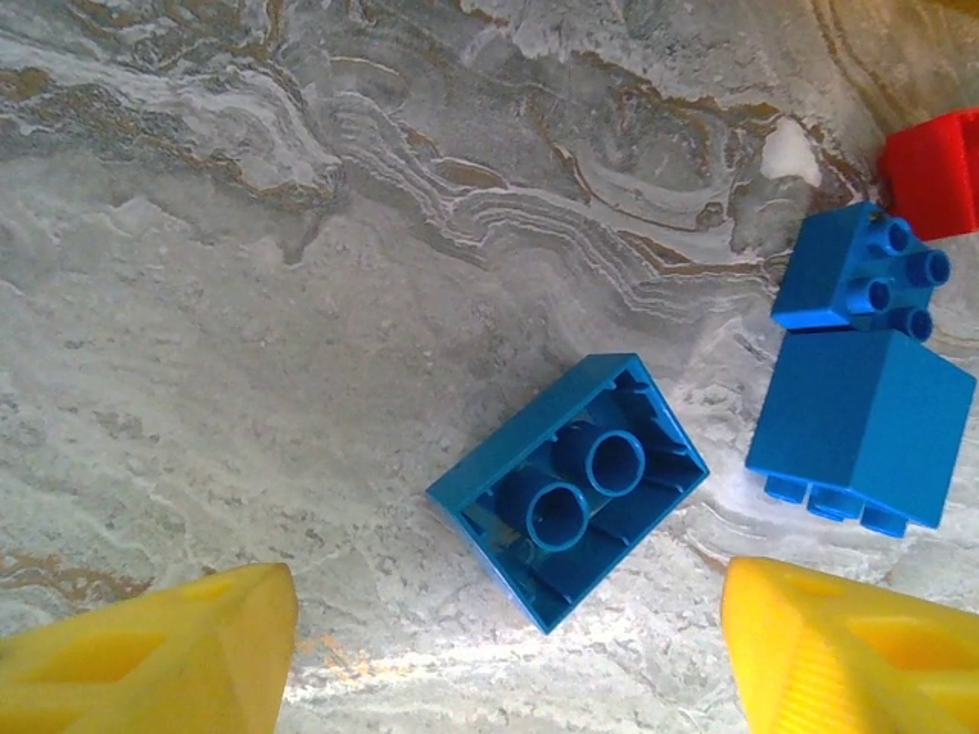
### On a slide of this picture viewed from its reverse side, which way from the red lego near (x=929, y=161) is the blue lego near (x=583, y=473), left or right?
Right.

### If paint floods the photo upward from the bottom, does the blue lego near (x=583, y=473) stay clear of it longer than the blue brick near (x=861, y=271)?
No.

### To touch the red lego near (x=929, y=161) and then the blue lego near (x=583, y=473), should the gripper travel to the left or right?
Left.

### To grab the blue brick near (x=861, y=271), should the gripper head right or left in the camera's view?
Right.

